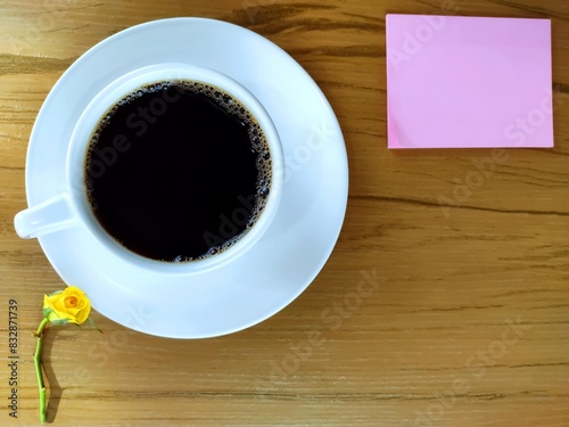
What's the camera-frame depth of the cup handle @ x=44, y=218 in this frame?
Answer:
Depth: 15.5 inches.
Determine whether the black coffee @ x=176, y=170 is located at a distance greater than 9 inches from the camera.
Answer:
yes
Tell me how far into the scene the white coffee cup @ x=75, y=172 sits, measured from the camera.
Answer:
Close to 15.9 inches.
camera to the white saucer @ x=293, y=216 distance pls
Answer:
Depth: 16.9 inches.
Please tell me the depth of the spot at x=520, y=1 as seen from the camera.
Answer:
I'd estimate 17.8 inches.
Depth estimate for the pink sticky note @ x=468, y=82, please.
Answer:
Estimated at 17.8 inches.
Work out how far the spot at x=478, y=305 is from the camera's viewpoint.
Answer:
That's 18.1 inches.
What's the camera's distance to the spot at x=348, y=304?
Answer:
It's roughly 17.8 inches from the lens.
